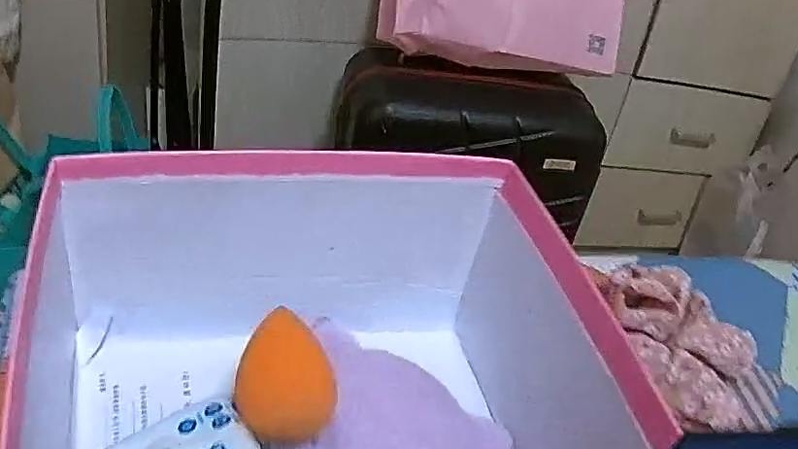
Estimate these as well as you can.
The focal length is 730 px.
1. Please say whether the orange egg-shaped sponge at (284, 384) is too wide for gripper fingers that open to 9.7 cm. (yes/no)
No
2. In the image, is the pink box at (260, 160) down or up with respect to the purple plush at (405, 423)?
Up
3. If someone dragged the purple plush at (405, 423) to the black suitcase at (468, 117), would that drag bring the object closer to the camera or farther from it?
Farther
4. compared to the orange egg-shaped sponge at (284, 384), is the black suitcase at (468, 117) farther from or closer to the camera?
Farther
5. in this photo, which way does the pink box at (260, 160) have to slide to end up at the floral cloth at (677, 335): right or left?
Right
